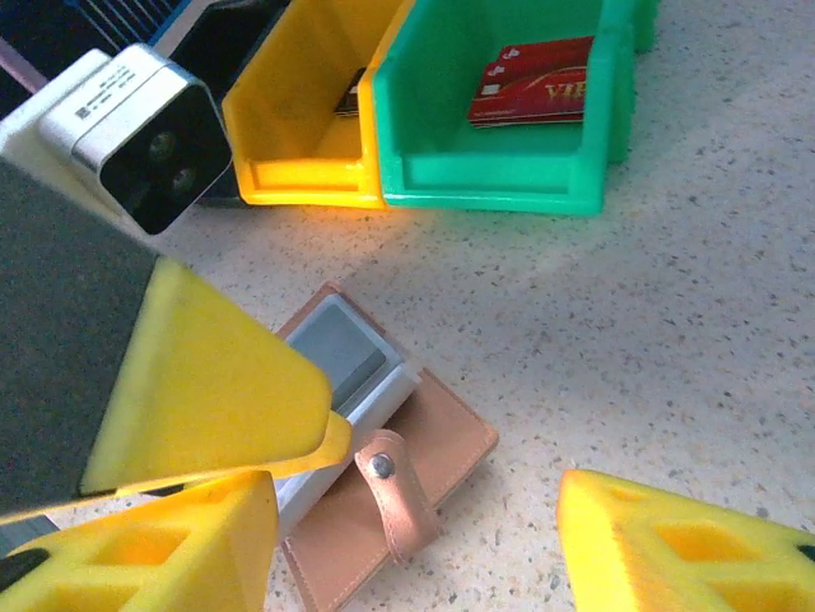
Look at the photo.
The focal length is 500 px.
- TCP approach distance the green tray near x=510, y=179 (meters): 0.181
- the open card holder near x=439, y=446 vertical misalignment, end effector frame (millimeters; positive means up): -70
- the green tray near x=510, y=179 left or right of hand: right
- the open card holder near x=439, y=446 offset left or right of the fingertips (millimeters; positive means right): 11
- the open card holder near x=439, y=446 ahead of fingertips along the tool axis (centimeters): 9.3
